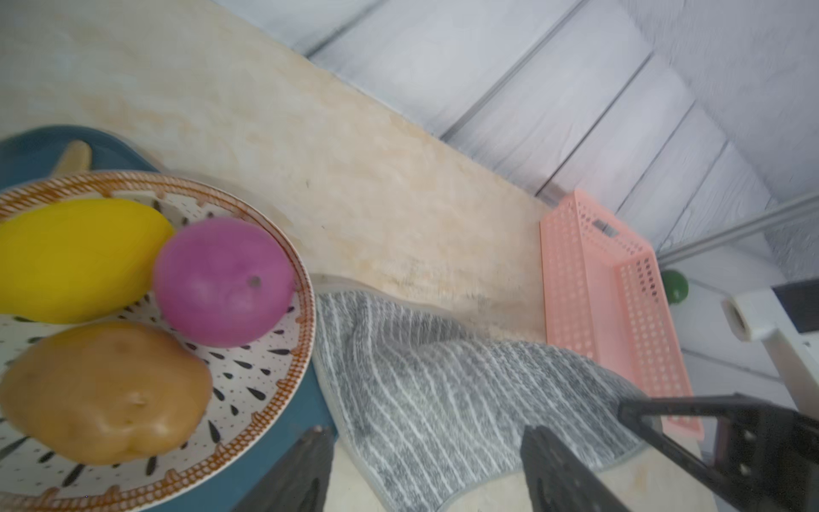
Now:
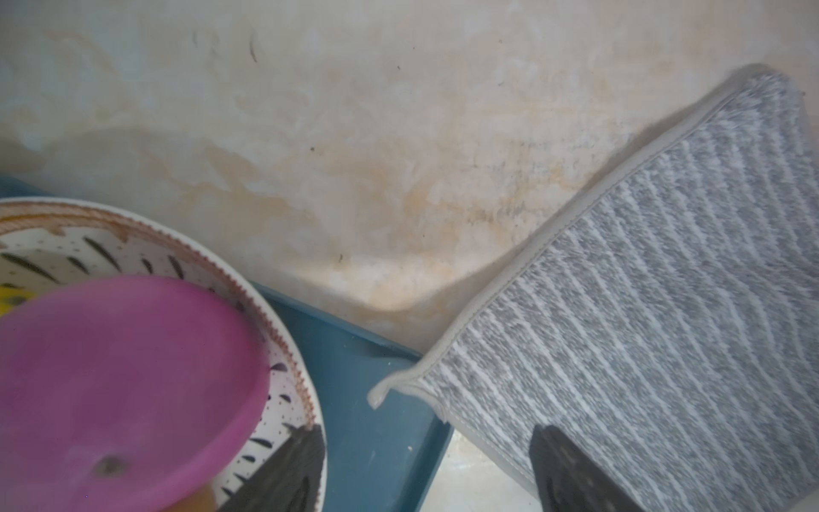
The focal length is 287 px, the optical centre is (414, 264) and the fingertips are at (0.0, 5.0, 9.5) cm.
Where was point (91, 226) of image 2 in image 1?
[225, 208]
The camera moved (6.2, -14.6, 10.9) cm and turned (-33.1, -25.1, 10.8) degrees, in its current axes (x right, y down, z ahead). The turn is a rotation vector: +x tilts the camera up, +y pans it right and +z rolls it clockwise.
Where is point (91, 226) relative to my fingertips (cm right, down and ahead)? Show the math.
Same point in image 1: (225, 208)
Lens distortion: small
Corrected for the turn = (225, 208) rotated by (33.1, 25.1, -10.8) degrees = (324, 55)
Disparity in x = 324 - 91 = 233 px
Pixels from centre = 324 - 414 = -90 px
Depth = (focal length * move right - pixels from centre * move ahead) / disparity = (287 * 6.2 - (-90) * 10.9) / 233 = (1779.4 - (-981)) / 233 = 2760.4 / 233 = 11.8 cm
Right of the camera = (x - centre x) * depth / focal length = (91 - 414) * 11.8 / 287 = -13.3 cm
Down from the camera = (y - centre y) * depth / focal length = (226 - 264) * 11.8 / 287 = -1.6 cm
Offset = (right, down, depth) - fingertips = (-13.3, -1.6, 11.8) - (0.0, 5.0, 9.5) = (-13.3, -6.6, 2.3) cm
Between the fingers? no
